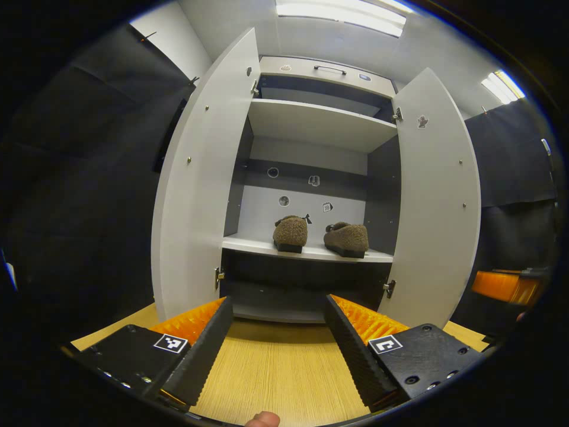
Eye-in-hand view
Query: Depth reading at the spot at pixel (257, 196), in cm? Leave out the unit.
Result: 71.7
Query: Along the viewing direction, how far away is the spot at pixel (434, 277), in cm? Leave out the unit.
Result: 27.4
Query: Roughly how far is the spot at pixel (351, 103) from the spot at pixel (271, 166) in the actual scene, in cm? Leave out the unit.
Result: 43.5
